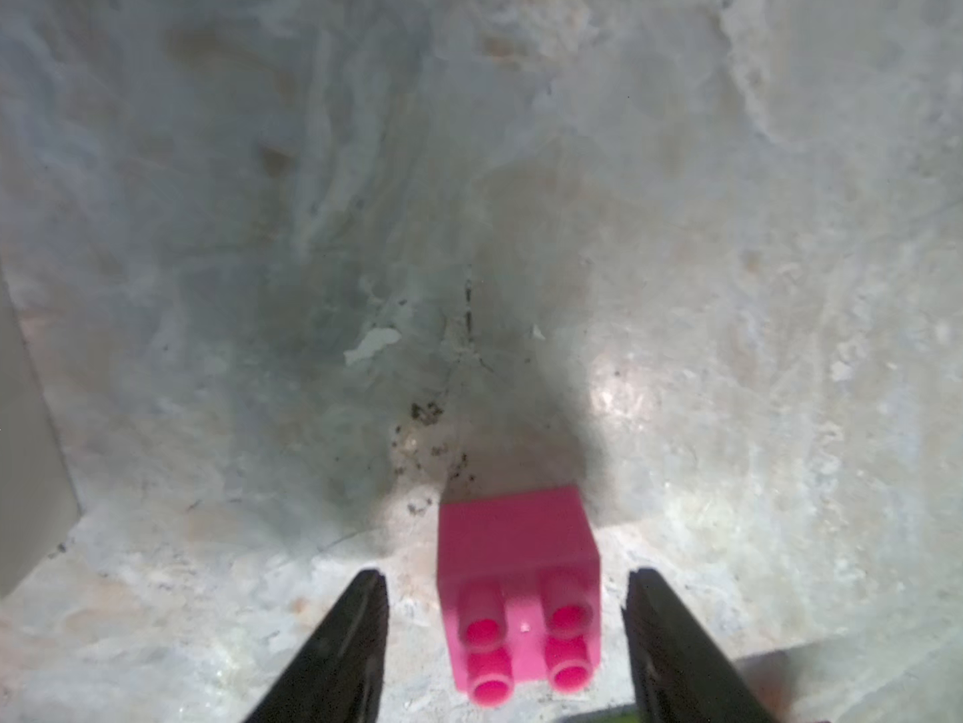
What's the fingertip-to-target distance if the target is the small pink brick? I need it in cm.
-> 0.4 cm
